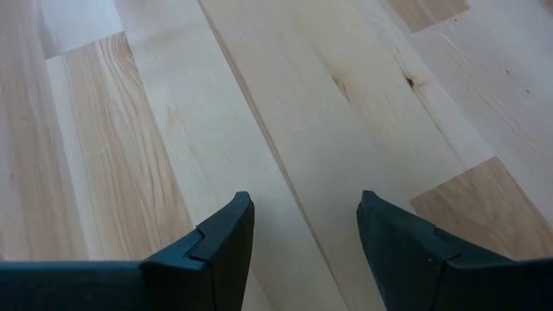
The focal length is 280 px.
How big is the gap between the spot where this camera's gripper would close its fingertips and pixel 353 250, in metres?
0.027

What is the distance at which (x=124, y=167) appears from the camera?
12.7cm

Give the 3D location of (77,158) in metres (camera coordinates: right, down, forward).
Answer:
(-0.094, 0.000, 0.129)

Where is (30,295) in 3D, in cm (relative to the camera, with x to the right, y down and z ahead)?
(-3.3, 1.8, 3.7)

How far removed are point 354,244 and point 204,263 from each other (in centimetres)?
7.3

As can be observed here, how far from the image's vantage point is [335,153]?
4.97 inches

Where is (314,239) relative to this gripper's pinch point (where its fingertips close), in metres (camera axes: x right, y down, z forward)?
(0.005, 0.014, 0.004)

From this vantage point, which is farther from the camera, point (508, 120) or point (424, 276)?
point (508, 120)

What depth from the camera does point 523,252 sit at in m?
0.110

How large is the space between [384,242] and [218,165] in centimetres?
7.6

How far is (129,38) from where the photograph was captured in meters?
0.152

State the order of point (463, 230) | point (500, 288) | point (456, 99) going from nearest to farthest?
point (500, 288) < point (463, 230) < point (456, 99)

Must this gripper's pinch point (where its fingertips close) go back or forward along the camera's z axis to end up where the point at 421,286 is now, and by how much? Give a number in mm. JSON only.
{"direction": "back", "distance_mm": 44}

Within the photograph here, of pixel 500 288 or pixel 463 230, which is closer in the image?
pixel 500 288

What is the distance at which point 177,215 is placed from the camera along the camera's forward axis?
0.390 ft

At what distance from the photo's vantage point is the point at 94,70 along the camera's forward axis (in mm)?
146

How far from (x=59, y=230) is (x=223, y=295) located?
0.095 metres

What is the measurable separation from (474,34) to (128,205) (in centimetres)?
19.1

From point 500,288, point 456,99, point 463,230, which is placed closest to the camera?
point 500,288

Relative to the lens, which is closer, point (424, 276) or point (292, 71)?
point (424, 276)

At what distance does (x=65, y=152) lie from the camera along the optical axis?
130 millimetres

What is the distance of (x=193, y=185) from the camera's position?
12.3cm

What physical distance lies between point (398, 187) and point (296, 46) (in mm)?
87

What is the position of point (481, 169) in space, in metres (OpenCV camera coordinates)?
(0.089, 0.005, 0.122)

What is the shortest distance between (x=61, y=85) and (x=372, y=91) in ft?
0.520

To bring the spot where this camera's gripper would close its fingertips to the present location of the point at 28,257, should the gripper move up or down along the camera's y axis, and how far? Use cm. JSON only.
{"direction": "down", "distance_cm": 2.2}

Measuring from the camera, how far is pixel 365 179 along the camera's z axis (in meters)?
0.122
